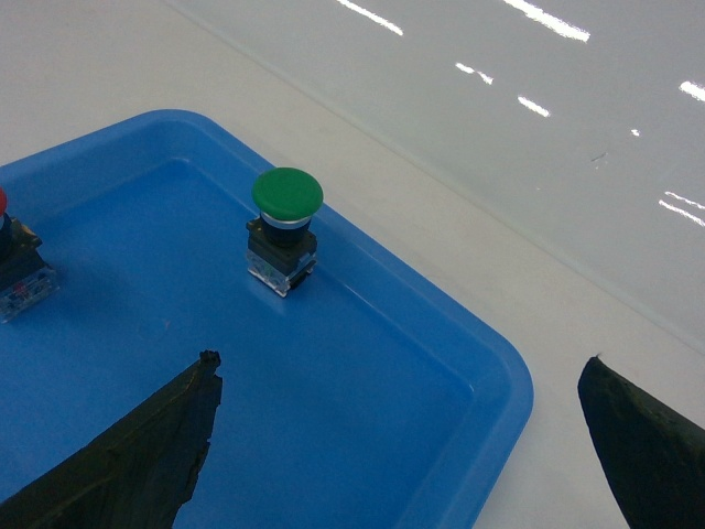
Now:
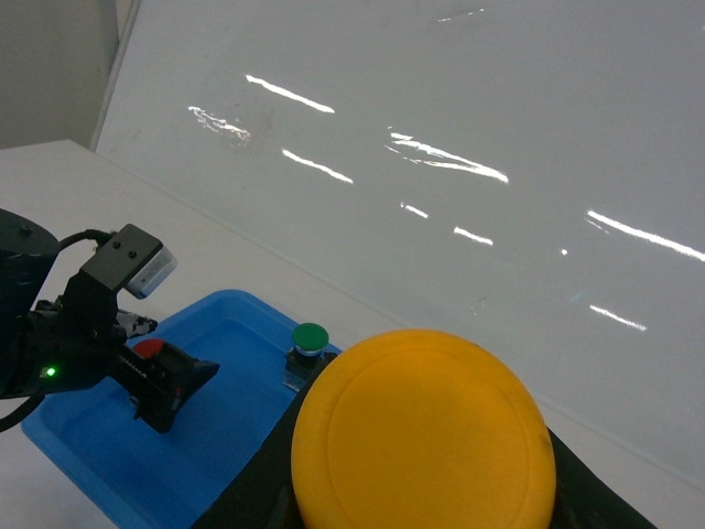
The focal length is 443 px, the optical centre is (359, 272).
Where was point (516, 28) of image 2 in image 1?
out of view
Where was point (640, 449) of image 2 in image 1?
out of view
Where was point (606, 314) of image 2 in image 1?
out of view
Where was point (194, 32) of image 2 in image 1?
out of view
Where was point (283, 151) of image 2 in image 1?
out of view
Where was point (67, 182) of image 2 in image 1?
out of view
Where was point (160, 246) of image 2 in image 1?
moved
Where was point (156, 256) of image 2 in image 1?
moved
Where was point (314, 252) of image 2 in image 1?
[326, 69]
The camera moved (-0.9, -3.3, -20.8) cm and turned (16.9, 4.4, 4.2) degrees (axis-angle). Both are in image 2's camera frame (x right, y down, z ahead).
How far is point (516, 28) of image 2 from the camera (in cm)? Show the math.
Match in image 1: out of view, so can't triangulate
Depth ≈ 54.6 cm
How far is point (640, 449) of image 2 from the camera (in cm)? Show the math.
Match in image 1: out of view, so can't triangulate
Depth ≈ 53.3 cm
